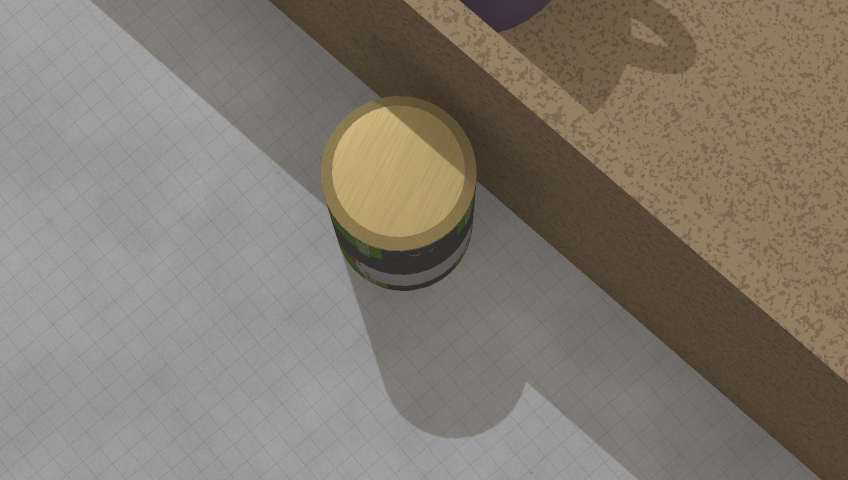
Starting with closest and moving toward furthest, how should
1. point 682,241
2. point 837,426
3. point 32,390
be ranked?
point 682,241
point 837,426
point 32,390

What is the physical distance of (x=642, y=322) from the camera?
100.0cm

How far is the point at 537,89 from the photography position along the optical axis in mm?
794

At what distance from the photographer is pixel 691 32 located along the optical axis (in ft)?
3.33

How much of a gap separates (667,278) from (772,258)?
0.15 m

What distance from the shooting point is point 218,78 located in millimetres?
1018

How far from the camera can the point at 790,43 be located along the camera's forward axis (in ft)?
3.33

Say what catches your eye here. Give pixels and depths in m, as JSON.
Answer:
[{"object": "can", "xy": [400, 191], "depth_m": 0.877}]

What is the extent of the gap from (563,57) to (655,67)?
0.119 ft

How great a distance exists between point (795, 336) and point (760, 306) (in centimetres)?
1.4

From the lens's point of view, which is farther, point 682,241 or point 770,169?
point 770,169

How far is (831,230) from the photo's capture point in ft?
3.30

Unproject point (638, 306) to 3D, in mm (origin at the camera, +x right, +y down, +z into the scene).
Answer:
(80, 25, 972)

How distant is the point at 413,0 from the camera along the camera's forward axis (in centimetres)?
79.7

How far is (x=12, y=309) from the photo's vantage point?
1007 millimetres

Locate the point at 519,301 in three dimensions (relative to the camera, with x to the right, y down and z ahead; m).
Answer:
(0.037, 0.024, 1.006)

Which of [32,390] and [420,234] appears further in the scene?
[32,390]

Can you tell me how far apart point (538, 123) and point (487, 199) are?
21.0 centimetres
